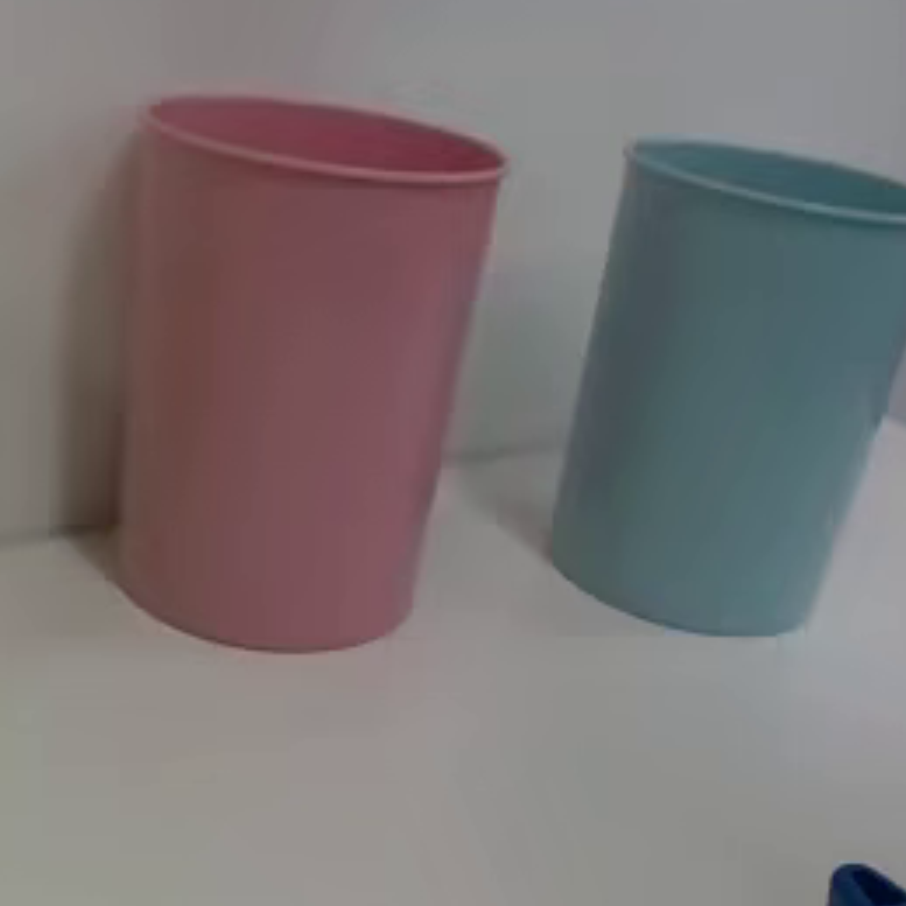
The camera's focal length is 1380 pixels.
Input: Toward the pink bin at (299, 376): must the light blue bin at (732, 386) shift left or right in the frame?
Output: left
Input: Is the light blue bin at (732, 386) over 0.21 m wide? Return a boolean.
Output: false
